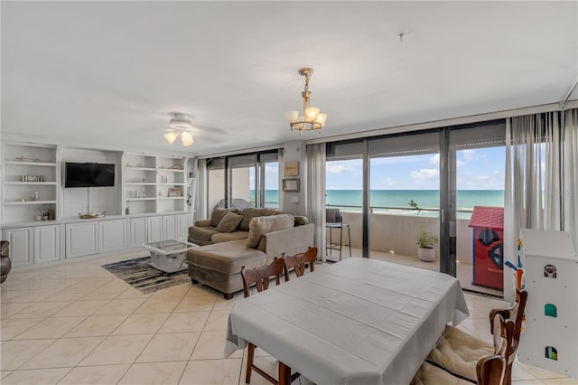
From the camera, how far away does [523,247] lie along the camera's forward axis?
88.6 inches

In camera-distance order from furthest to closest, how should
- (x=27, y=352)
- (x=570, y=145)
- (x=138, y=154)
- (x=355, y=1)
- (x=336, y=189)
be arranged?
(x=138, y=154) → (x=336, y=189) → (x=570, y=145) → (x=27, y=352) → (x=355, y=1)

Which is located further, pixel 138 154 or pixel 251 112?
pixel 138 154

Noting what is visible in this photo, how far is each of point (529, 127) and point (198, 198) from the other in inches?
284

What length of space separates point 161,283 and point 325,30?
3972 millimetres

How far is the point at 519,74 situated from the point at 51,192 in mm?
7422

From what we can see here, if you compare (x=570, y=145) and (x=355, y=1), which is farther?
(x=570, y=145)

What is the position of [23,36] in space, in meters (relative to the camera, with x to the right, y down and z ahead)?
(-1.69, -0.99, 1.65)

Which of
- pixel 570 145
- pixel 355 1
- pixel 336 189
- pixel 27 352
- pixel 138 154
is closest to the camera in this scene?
pixel 355 1

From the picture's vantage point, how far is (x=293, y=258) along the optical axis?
235 centimetres

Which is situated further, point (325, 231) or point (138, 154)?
point (138, 154)

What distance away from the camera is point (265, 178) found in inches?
242

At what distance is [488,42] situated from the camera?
1.74m

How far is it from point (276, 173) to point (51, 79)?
13.4 ft

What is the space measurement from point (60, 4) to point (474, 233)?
4683 mm

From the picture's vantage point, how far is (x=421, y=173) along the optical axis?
398cm

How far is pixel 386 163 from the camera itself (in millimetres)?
4340

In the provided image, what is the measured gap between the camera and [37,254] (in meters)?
4.61

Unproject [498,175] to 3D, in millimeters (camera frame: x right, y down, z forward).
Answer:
(2766, -220, 3406)

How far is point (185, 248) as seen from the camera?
14.3 ft

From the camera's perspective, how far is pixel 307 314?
1.49 m

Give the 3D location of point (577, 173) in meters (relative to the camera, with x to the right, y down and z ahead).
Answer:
(3.14, -0.20, 2.81)

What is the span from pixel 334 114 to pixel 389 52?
1552 mm
